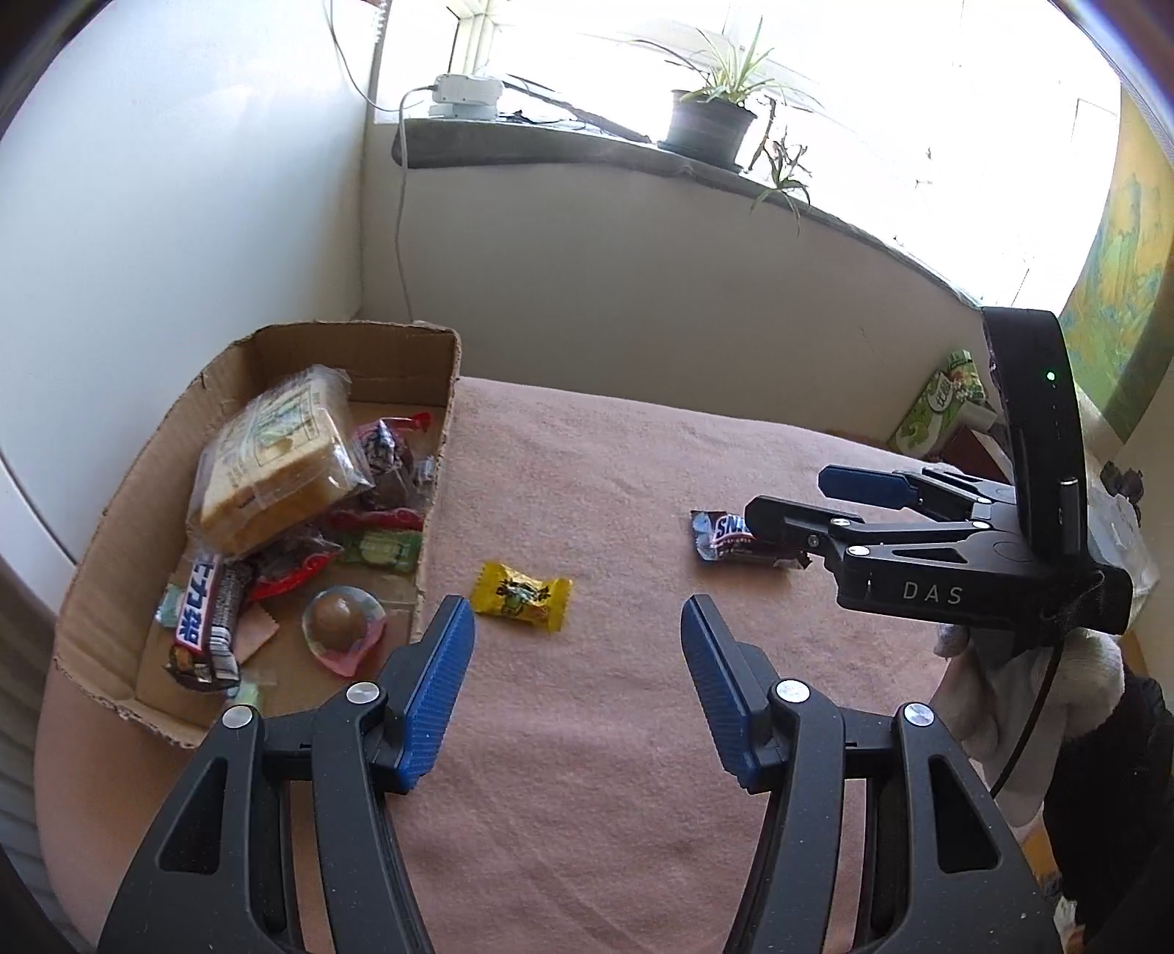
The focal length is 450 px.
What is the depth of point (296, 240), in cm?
39.7
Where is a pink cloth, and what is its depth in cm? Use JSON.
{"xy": [624, 470], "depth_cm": 30.5}
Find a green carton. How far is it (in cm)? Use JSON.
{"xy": [943, 401], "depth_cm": 75.8}
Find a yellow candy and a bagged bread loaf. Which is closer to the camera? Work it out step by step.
Yellow candy: at (523, 593), depth: about 21.8 cm
Bagged bread loaf: at (279, 463), depth: about 16.5 cm
Comparison: 16.5 < 21.8
Answer: bagged bread loaf
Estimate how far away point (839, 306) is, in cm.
68.8
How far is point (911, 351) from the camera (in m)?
0.750
